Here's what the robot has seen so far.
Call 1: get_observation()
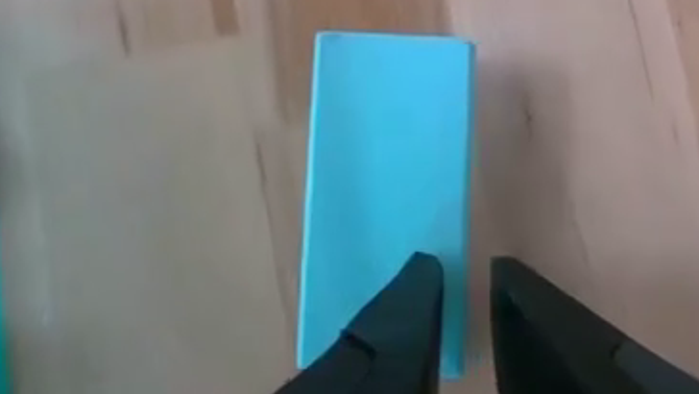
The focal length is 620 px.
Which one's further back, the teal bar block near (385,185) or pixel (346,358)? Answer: the teal bar block near (385,185)
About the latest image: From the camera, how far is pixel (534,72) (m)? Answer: 0.120 m
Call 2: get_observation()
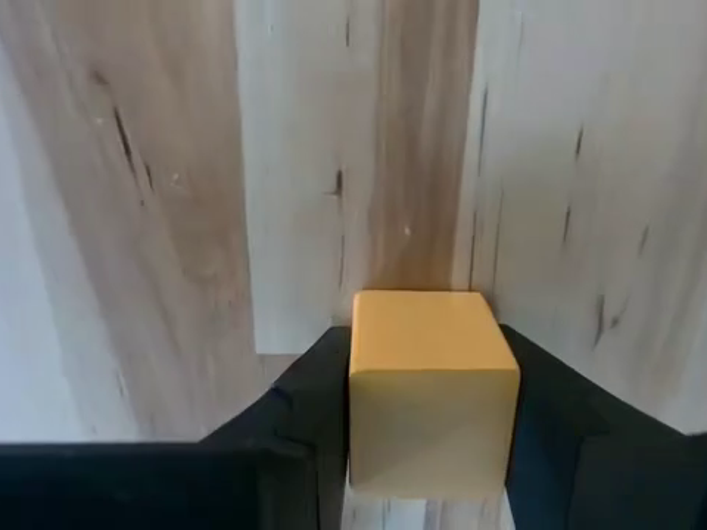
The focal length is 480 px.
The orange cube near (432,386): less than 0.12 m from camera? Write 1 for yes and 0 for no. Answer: 1
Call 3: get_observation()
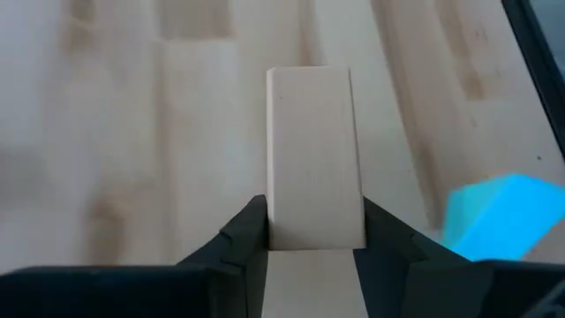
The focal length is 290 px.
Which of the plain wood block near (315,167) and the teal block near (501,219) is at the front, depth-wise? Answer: the plain wood block
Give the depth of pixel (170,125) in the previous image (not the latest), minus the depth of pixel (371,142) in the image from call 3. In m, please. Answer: -0.056 m
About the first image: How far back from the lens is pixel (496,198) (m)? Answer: 0.120 m
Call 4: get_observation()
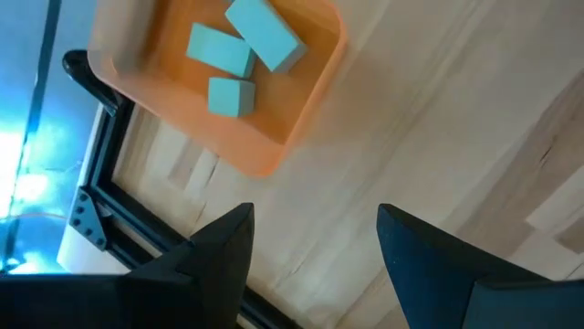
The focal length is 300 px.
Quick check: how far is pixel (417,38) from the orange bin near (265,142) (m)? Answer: 0.151 m
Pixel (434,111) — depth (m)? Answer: 0.230 m
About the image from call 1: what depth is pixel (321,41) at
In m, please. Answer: 0.101 m
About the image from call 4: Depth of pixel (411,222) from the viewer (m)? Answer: 0.089 m
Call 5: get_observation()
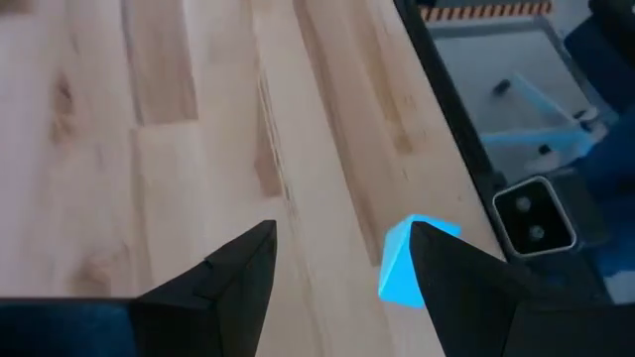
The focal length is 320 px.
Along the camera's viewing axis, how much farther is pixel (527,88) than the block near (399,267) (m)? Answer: 1.217 m
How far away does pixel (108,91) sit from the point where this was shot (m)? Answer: 0.213 m
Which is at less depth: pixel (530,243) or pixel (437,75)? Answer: pixel (530,243)
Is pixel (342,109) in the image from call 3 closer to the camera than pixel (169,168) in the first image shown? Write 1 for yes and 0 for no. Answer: 1
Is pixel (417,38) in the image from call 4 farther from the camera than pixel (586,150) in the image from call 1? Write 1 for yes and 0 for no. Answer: 1
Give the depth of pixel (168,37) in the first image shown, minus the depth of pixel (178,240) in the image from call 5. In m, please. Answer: -0.053 m
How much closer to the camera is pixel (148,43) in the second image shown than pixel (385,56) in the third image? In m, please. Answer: 0.077 m
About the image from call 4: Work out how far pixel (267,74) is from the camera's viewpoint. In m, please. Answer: 0.265 m
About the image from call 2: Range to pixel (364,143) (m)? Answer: 0.096 m
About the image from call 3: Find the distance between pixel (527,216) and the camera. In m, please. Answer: 0.117 m
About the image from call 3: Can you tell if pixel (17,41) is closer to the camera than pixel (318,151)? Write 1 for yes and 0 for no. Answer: 0
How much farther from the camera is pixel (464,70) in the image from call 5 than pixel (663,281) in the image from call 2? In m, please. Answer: 1.317 m
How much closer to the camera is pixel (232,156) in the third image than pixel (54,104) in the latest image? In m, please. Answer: 0.063 m
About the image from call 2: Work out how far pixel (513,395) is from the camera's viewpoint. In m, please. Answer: 0.081 m
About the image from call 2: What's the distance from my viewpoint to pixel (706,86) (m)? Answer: 0.092 m
